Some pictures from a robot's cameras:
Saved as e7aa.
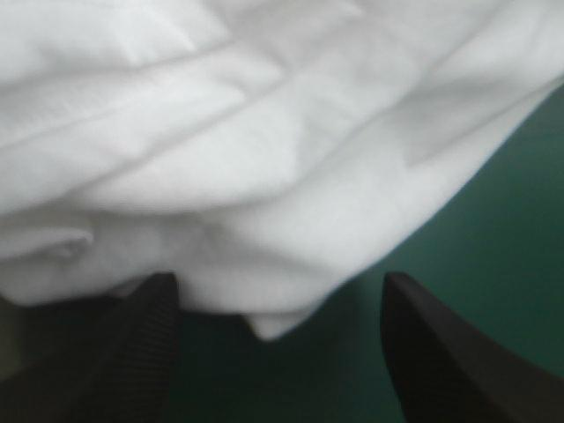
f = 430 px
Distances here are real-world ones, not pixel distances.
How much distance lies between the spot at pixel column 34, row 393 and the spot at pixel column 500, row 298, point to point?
14.0 centimetres
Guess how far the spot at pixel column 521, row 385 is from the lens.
6.8 centimetres
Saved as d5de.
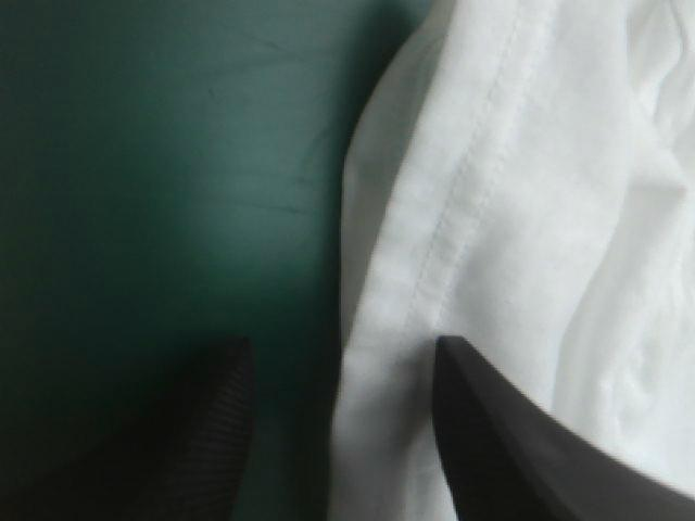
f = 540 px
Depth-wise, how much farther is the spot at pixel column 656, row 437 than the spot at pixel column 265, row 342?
5.3 centimetres
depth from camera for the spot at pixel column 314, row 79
12.3 centimetres
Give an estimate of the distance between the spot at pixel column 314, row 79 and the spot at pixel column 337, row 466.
8.8 centimetres
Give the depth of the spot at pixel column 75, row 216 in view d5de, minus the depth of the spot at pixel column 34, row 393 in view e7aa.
4.3 centimetres
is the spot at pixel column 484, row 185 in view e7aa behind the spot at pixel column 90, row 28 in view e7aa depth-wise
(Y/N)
Y
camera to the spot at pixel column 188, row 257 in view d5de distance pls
11.6 centimetres
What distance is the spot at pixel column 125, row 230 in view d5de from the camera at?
11.1 centimetres
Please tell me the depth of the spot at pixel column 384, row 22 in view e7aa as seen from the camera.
14.2 centimetres
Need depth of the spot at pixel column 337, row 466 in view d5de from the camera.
12.1 centimetres
